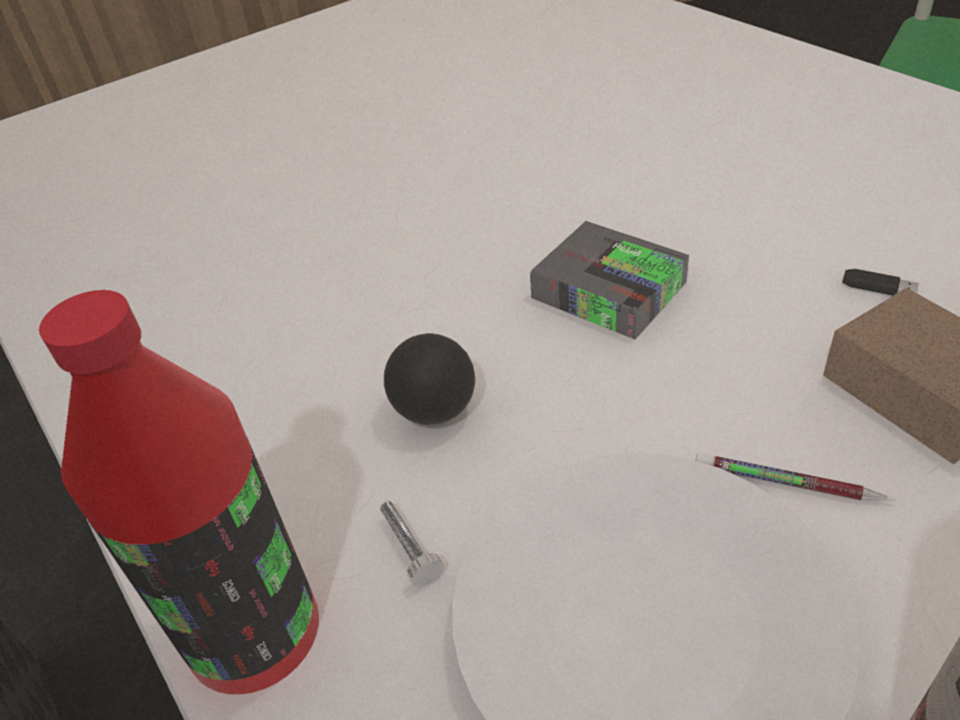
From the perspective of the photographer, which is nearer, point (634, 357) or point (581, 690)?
point (581, 690)

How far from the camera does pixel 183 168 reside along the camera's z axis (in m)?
0.800

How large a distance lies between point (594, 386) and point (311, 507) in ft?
0.631

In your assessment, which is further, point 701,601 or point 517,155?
point 517,155

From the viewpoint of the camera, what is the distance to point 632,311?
0.551 m

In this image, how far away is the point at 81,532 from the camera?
154.8cm

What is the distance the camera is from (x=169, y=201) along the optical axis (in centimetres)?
75.7

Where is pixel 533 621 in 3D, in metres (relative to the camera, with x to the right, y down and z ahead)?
(0.027, 0.130, 0.415)

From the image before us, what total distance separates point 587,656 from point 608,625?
2.0cm

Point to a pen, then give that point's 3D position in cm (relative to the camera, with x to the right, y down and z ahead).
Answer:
(792, 478), at (17.3, 6.6, 46.2)

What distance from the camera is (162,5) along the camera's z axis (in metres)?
2.718

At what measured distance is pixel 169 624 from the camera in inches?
14.41

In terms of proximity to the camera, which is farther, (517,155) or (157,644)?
(517,155)

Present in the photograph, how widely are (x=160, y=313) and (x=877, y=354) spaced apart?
499mm

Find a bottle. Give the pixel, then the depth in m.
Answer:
(179, 500), 0.310 m

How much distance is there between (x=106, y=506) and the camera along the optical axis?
30.6 cm

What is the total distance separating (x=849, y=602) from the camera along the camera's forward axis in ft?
1.284

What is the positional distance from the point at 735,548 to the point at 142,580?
285 millimetres

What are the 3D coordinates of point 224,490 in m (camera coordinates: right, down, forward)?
(-0.100, 0.051, 0.325)
